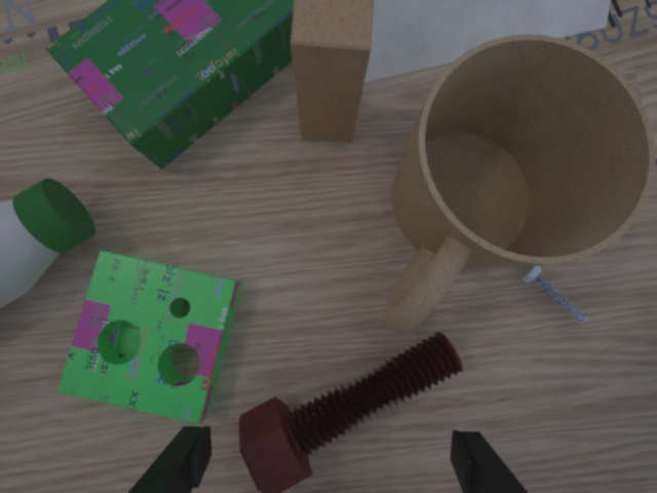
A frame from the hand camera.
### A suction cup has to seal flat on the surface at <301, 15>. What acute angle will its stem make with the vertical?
0 degrees

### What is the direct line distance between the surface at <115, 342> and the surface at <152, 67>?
12.4 cm

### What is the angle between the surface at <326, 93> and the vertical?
0 degrees

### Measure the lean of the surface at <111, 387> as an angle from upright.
90 degrees

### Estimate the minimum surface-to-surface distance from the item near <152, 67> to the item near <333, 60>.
1.9 cm

